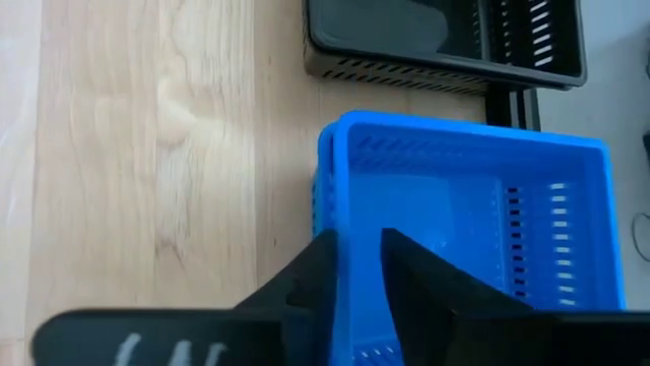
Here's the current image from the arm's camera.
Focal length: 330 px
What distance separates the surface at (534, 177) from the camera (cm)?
The surface at (534, 177) is at a depth of 18.5 cm.
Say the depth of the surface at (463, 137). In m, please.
The surface at (463, 137) has a depth from the camera of 0.134 m.
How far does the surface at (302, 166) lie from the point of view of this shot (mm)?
In camera coordinates, the surface at (302, 166) has a depth of 177 mm.
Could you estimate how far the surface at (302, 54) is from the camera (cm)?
The surface at (302, 54) appears at a camera distance of 18.5 cm.
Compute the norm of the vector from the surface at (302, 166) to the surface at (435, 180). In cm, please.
The straight-line distance between the surface at (302, 166) and the surface at (435, 180) is 7.7 cm.
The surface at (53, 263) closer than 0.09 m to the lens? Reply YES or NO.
NO
